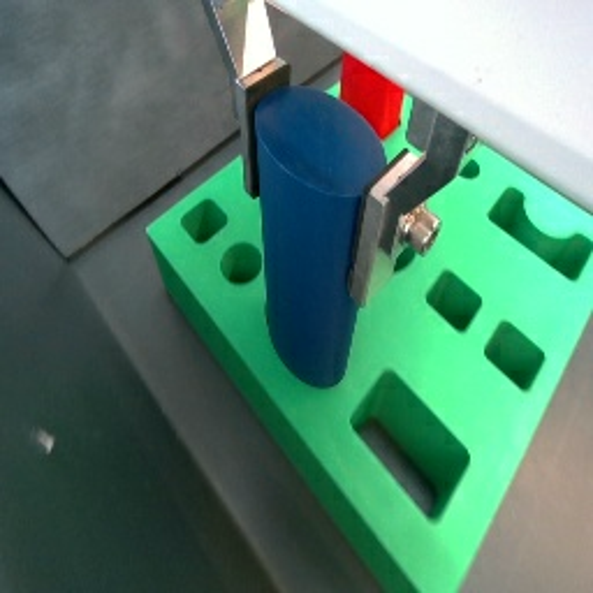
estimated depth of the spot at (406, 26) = 7.3 centimetres
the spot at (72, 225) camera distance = 29.0 centimetres
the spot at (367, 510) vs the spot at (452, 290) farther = The spot at (452, 290)
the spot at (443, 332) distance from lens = 20.8 centimetres
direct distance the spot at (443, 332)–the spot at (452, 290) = 3.6 centimetres
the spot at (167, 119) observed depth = 32.7 centimetres
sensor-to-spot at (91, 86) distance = 29.3 centimetres
